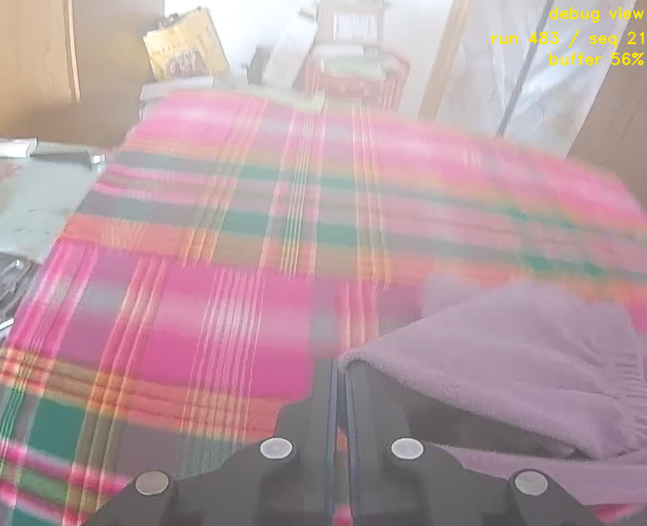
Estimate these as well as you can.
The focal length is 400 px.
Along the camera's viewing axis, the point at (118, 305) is 0.254 m out.
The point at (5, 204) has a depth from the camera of 0.465 m.
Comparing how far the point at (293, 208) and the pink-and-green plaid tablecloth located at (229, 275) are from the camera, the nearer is the pink-and-green plaid tablecloth located at (229, 275).
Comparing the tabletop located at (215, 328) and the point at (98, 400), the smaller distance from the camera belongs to the point at (98, 400).
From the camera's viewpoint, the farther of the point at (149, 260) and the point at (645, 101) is the point at (645, 101).
